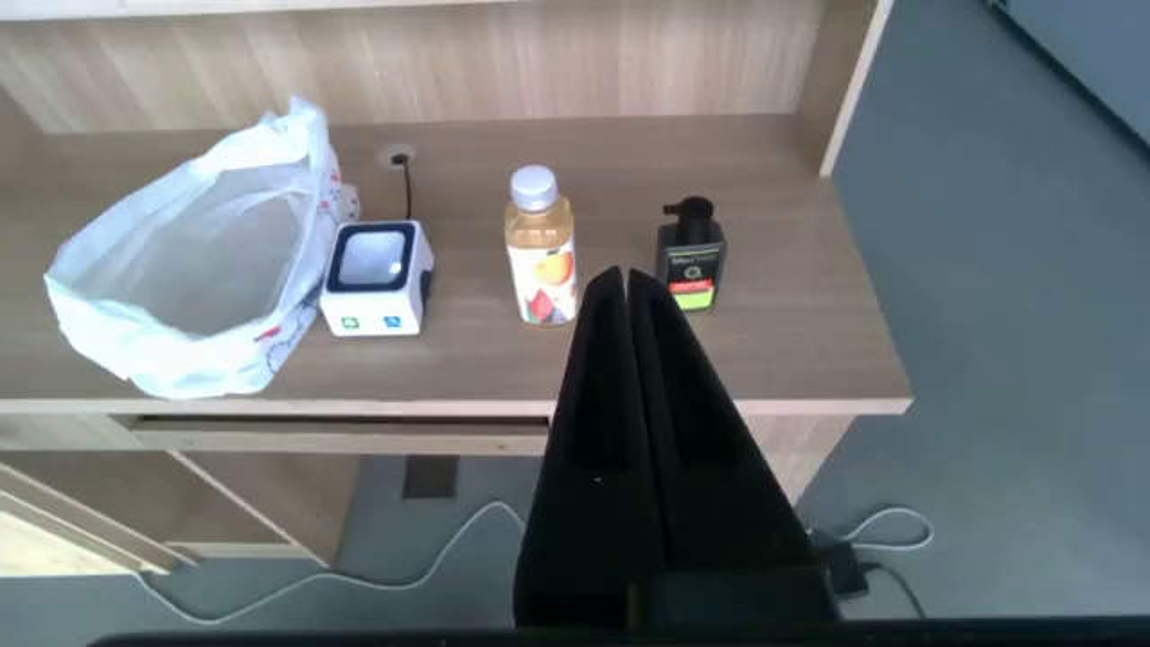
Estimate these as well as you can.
[INFO] the bottle at (536,216) width across: 5.8 centimetres
[INFO] the bottle at (536,216) camera range: 49.8 centimetres
[INFO] the bag camera range: 65.4 centimetres
